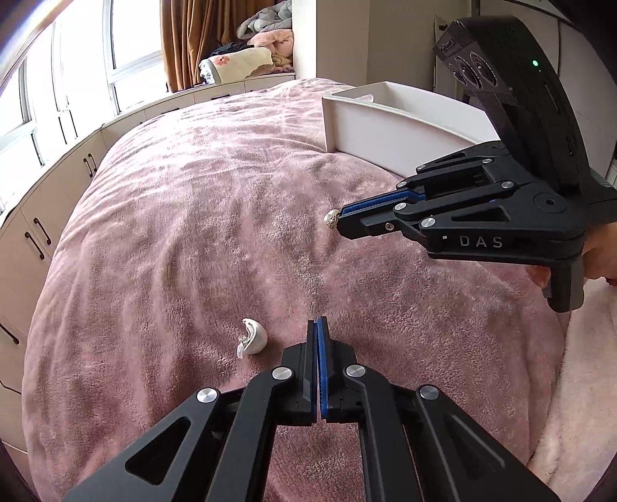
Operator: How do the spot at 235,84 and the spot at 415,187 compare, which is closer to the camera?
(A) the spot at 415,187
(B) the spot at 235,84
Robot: A
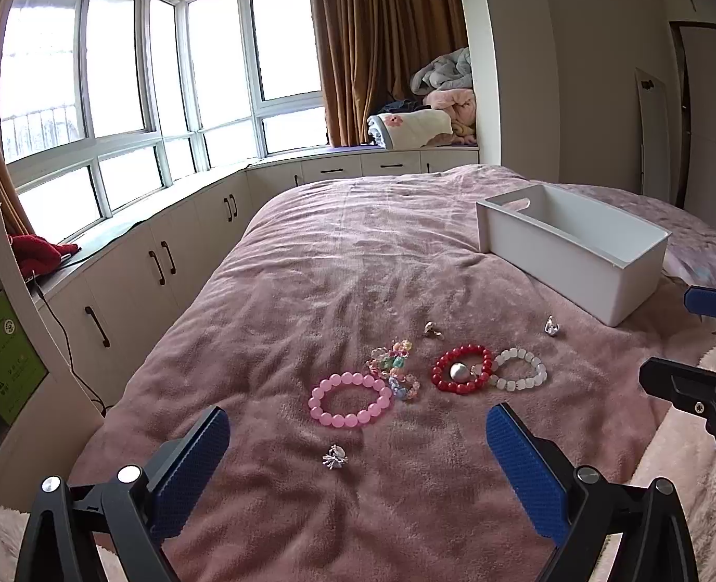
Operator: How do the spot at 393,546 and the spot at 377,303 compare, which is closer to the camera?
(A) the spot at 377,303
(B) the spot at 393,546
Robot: B
